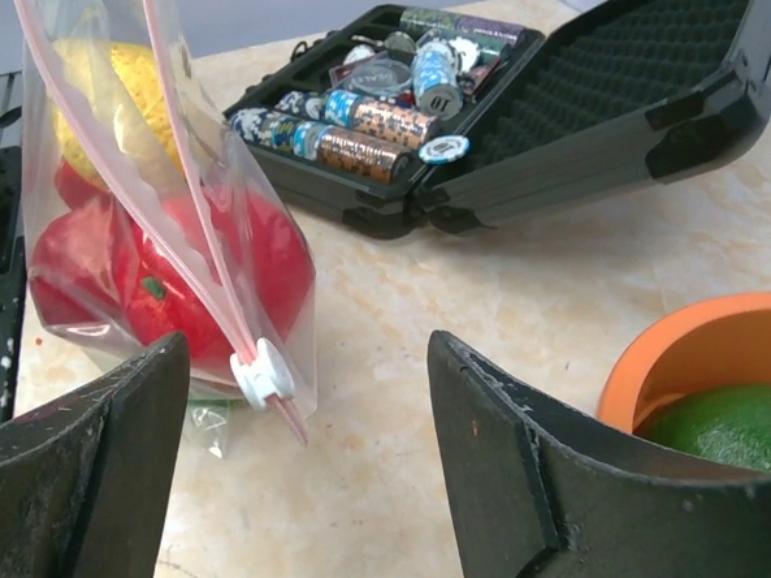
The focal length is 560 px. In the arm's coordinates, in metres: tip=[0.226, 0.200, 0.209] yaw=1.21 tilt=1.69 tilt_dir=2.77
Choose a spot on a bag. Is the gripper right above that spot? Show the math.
Bag: pixel (152, 281)
Where the gripper would land: below the picture
Error right in the picture ≈ -0.061 m
Error up in the picture ≈ 0.057 m
Picture right, in the arm's axes = (cos(yaw), sin(yaw)) = (cos(1.21), sin(1.21)) = (0.353, 0.936)
Picture up, in the arm's axes = (-sin(yaw), cos(yaw)) = (-0.936, 0.353)
Move = error right × picture right + error up × picture up = -0.061 × (0.353, 0.936) + 0.057 × (-0.936, 0.353) = (-0.075, -0.037) m
New position = tip + move = (0.226, 0.200) + (-0.075, -0.037) = (0.151, 0.163) m
Length of the move = √((-0.075)² + (-0.037)²) = 0.084 m
Lined up (within 0.02 m)? 0.084 ≥ 0.02, so no
